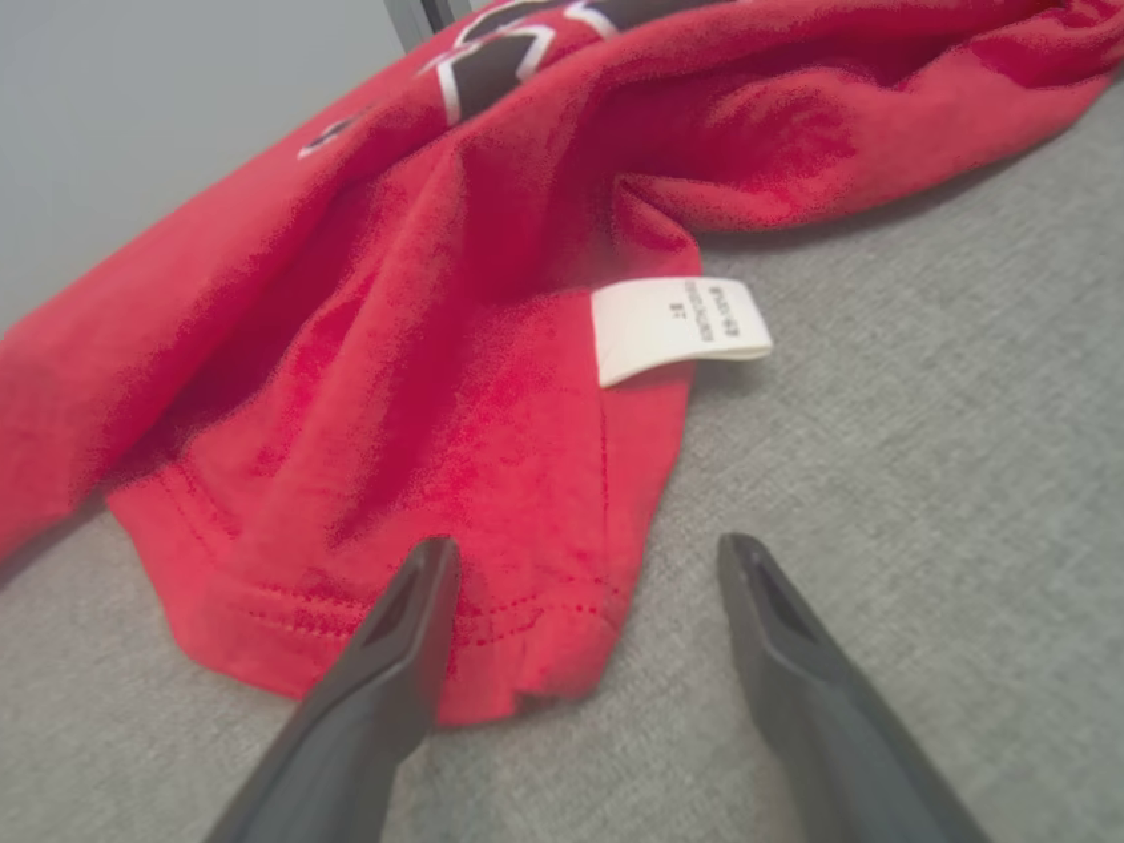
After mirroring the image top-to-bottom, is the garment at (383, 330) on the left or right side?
Left.
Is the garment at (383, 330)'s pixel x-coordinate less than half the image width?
Yes.
